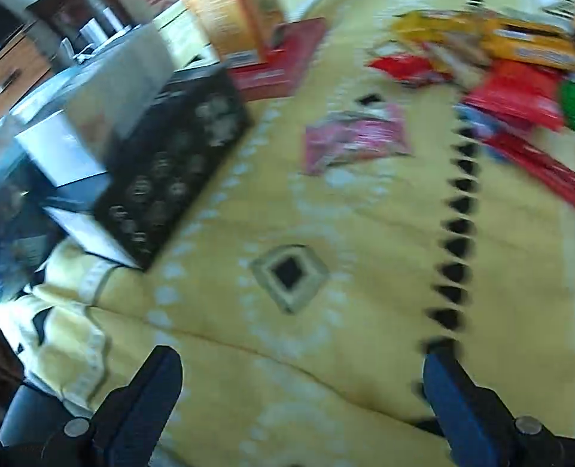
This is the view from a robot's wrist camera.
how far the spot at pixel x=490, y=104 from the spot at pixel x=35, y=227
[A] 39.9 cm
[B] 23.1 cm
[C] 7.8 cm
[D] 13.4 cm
[A] 39.9 cm
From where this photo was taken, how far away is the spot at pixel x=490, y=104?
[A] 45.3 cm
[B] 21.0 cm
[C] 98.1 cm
[B] 21.0 cm
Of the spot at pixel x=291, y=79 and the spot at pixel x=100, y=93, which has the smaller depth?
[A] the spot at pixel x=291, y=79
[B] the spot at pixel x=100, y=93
[B] the spot at pixel x=100, y=93
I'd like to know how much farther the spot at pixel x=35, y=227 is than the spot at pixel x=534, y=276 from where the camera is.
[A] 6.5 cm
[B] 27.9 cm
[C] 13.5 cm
[C] 13.5 cm
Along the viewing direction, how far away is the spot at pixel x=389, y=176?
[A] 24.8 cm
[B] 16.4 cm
[A] 24.8 cm
